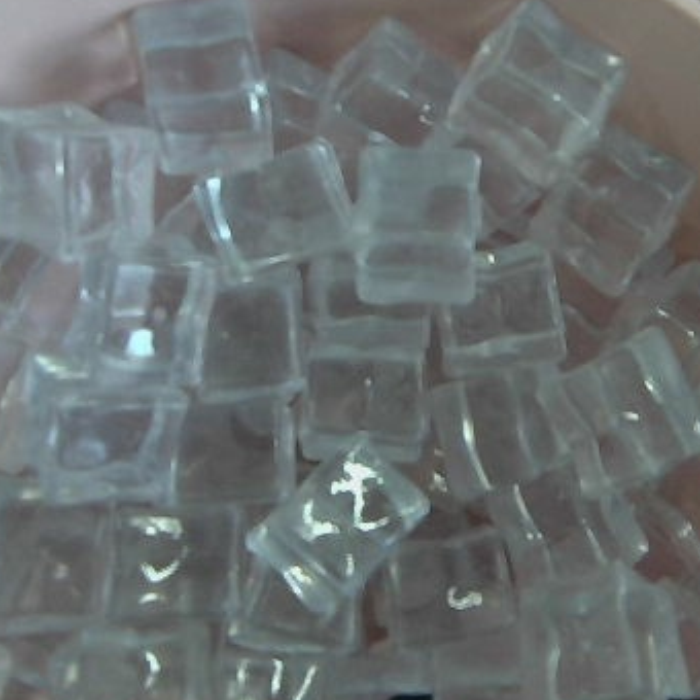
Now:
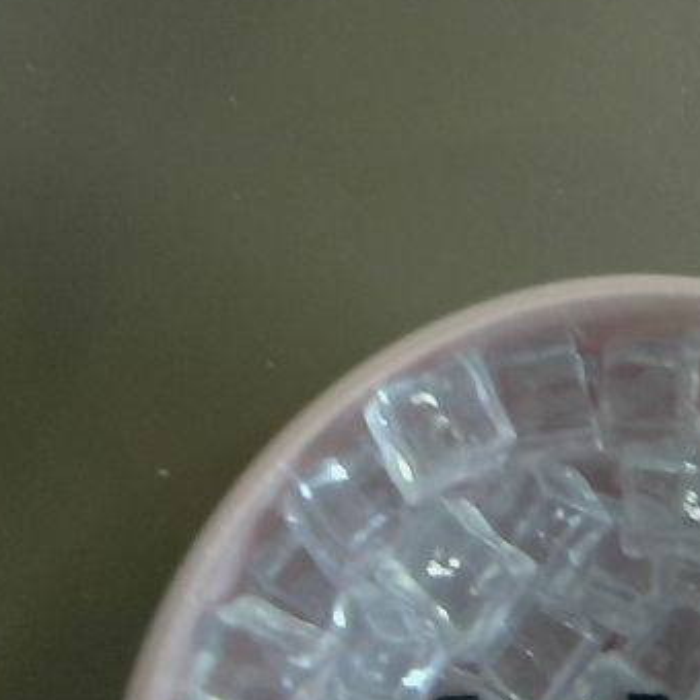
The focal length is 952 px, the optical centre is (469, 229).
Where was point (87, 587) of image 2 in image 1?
out of view
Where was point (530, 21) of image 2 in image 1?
out of view
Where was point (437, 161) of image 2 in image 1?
out of view
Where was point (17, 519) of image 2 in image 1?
out of view
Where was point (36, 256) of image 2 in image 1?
out of view
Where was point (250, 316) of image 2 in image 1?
out of view
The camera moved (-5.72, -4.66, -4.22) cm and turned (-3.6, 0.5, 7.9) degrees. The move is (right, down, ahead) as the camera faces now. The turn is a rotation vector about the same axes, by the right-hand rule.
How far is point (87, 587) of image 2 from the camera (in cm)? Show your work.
In image 1: out of view, so can't triangulate
Depth ≈ 24.9 cm
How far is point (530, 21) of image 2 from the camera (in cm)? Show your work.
In image 1: out of view, so can't triangulate
Depth ≈ 29.5 cm
